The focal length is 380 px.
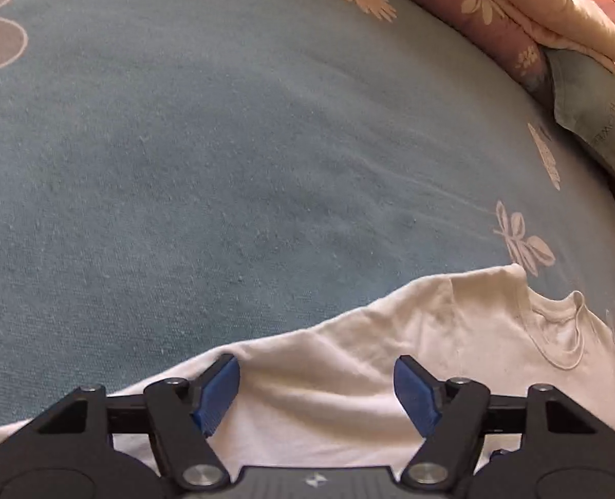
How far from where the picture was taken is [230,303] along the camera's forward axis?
0.553ft

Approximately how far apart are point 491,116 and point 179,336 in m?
0.49

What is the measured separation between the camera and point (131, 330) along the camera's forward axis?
14.1cm

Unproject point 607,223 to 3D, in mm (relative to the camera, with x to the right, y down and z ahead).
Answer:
(642, -68, 637)

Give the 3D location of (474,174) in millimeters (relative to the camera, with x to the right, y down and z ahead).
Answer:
(165, -77, 350)

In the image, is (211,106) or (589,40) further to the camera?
(589,40)

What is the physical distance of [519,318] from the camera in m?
0.29

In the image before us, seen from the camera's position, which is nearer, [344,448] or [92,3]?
[344,448]

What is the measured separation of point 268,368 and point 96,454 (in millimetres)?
108

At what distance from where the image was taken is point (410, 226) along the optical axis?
264 mm

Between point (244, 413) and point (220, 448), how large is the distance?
0.063 feet

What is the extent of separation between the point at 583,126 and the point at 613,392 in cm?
55.0

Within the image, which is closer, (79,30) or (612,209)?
(79,30)

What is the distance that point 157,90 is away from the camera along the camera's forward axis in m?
0.20

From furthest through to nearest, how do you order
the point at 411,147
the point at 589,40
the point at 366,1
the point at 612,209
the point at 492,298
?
the point at 612,209 > the point at 589,40 > the point at 366,1 > the point at 411,147 > the point at 492,298

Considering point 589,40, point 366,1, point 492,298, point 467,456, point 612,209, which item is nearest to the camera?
point 467,456

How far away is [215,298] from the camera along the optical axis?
0.17m

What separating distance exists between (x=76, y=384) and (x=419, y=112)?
0.35m

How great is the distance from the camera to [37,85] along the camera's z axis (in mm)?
158

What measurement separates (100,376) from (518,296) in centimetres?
30.9

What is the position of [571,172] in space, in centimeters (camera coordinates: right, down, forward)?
(50.1, -15.5, 59.6)

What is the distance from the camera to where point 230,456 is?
0.451 feet

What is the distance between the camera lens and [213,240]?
0.18 m
